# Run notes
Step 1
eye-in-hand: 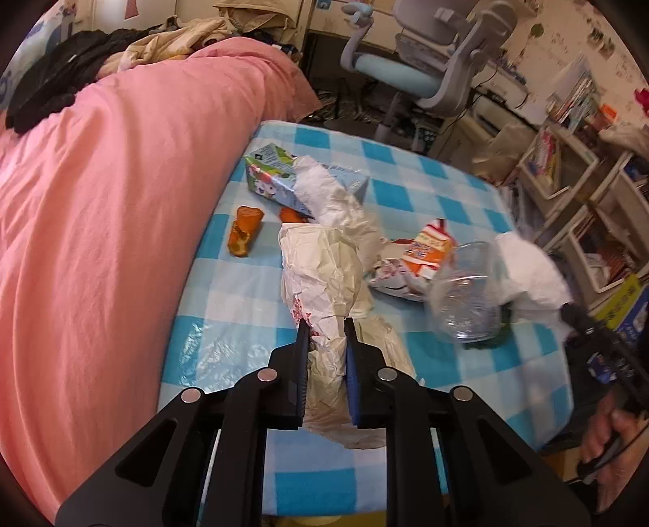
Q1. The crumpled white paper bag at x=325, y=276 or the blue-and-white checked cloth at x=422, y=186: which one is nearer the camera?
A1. The crumpled white paper bag

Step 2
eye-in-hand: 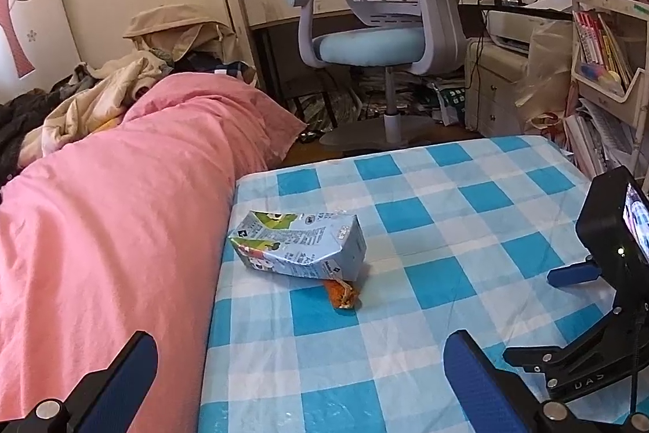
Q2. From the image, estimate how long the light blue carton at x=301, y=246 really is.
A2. 0.132 metres

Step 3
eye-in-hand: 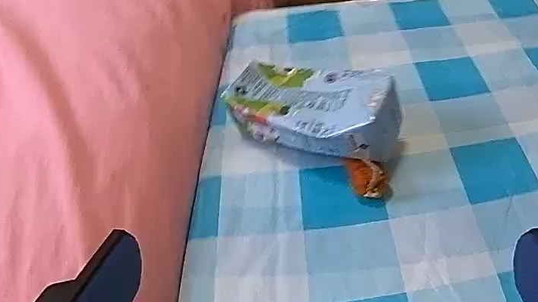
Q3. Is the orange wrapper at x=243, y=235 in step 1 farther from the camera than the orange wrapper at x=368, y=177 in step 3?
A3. No

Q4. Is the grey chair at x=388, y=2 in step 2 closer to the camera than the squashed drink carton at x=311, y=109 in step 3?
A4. No

